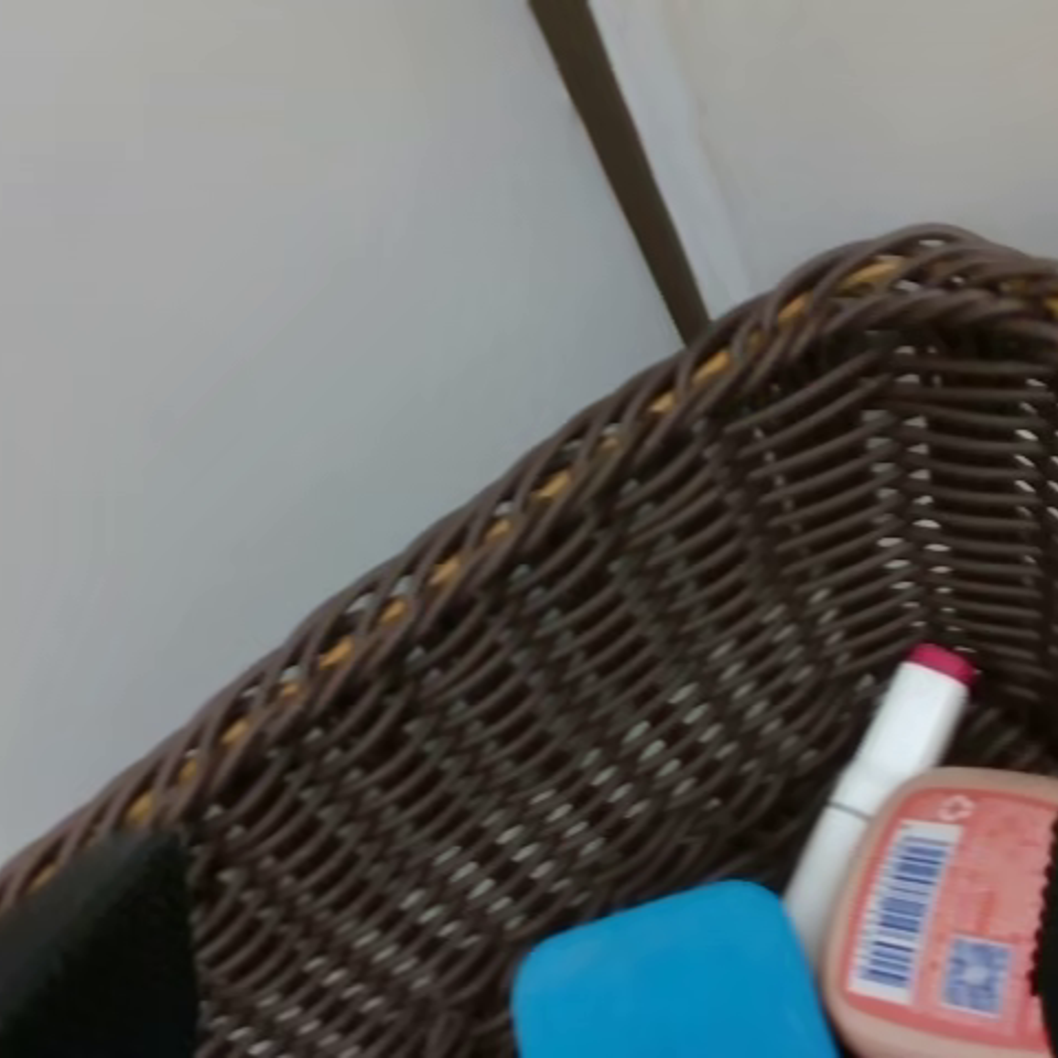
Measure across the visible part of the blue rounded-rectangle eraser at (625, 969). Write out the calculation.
True span ≈ 5.1 cm
Edge pixels: (519, 969), (807, 969)
Apparent span = 807 - 519 = 288 px
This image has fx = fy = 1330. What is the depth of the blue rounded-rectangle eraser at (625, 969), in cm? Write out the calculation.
Distance from the camera = focal length · true span / apparent span = 1330 · 5.1 / 288 = 23.6 cm
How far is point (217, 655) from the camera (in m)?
0.28
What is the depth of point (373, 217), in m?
0.23
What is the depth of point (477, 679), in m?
0.24
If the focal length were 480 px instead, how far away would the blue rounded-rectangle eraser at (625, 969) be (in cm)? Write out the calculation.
Distance from the camera = focal length · true span / apparent span = 480 · 5.1 / 288 = 8.5 cm
